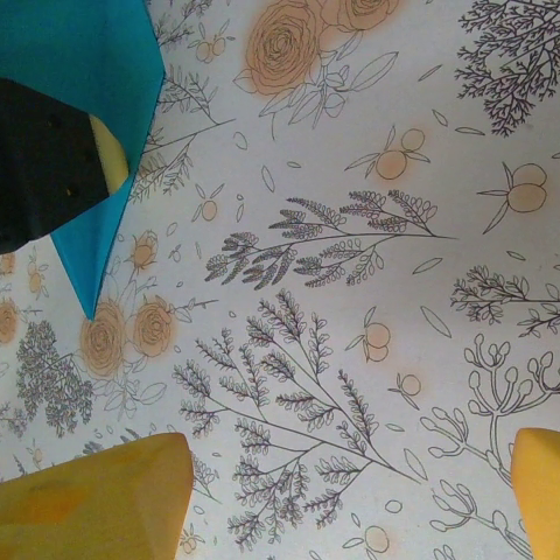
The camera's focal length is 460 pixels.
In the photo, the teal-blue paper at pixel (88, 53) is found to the left of the gripper.
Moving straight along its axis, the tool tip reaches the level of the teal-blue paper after 22 cm.
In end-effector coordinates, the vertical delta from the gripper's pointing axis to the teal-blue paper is 8 cm up.
